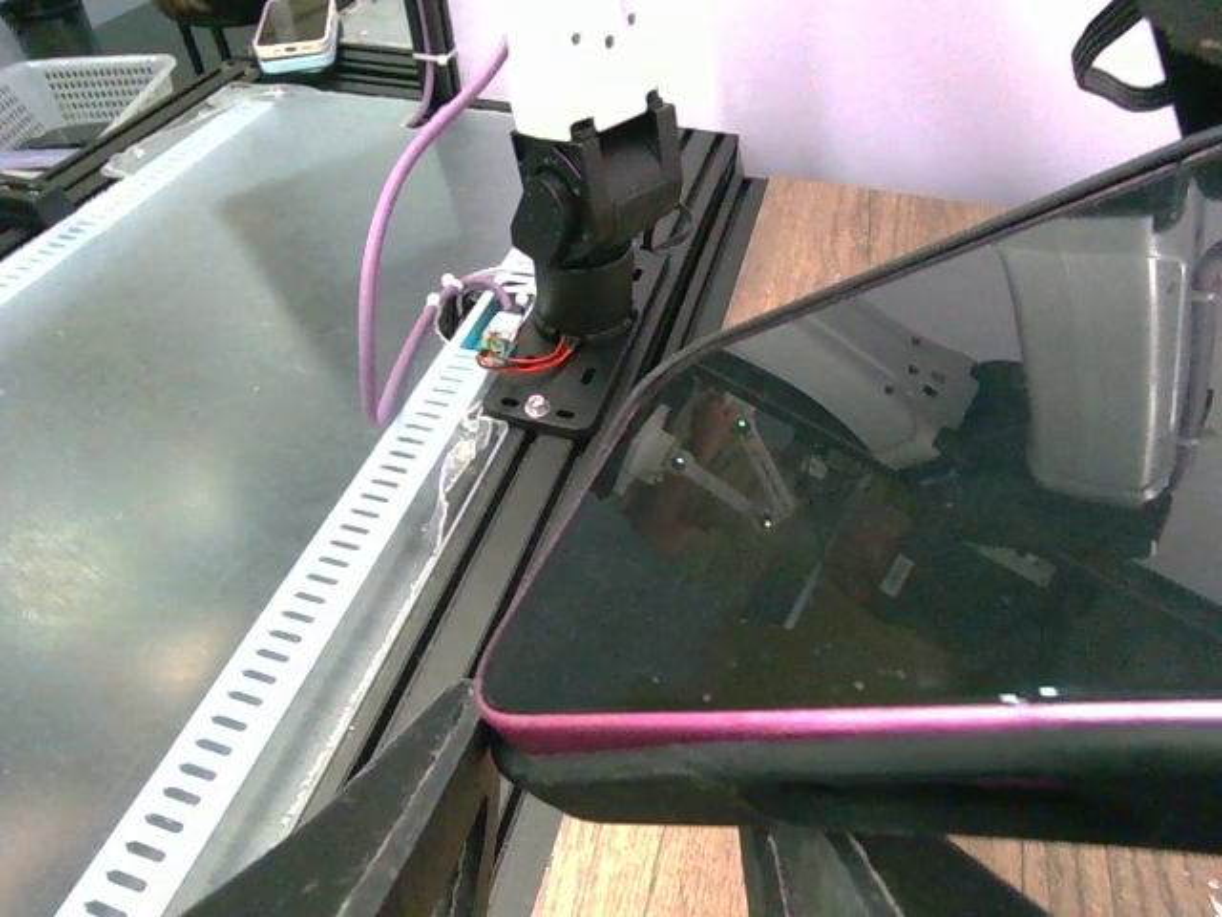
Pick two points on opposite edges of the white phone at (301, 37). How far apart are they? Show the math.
Actual size ≈ 8.7 cm
Edge pixels: (254, 37), (337, 37)
Size in pixels = 337 - 254 = 83 px
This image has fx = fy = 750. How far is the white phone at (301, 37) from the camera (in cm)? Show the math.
Depth = focal length × actual size / size in pixels = 750 × 8.7 / 83 = 78.6 cm
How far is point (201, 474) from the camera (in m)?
0.426
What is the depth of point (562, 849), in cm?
29.6
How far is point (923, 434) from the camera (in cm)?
6.8
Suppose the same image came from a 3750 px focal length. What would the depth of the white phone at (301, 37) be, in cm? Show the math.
Depth = focal length × actual size / size in pixels = 3750 × 8.7 / 83 = 393.1 cm
